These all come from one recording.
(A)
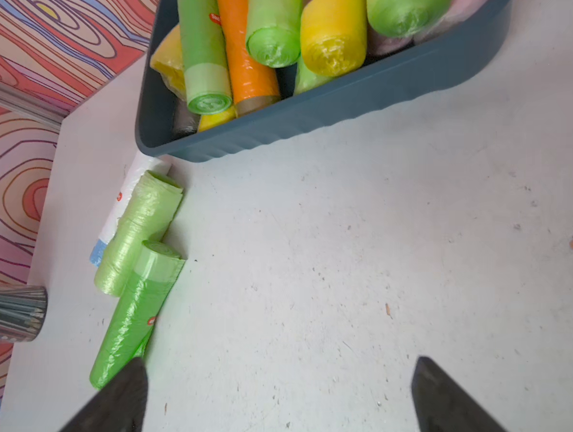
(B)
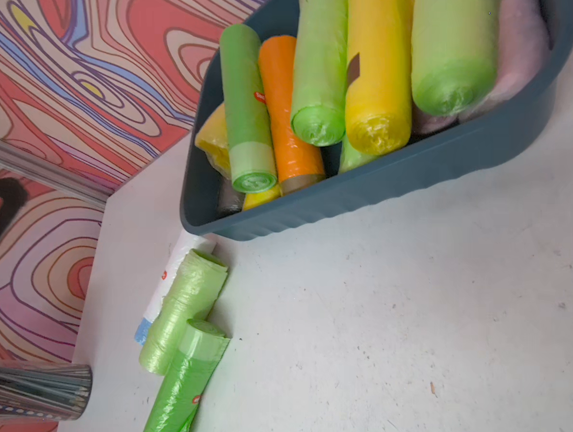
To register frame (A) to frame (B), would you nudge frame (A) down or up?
down
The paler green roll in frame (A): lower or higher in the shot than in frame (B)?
higher
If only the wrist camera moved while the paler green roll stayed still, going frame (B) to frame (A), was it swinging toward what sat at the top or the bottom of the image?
the bottom
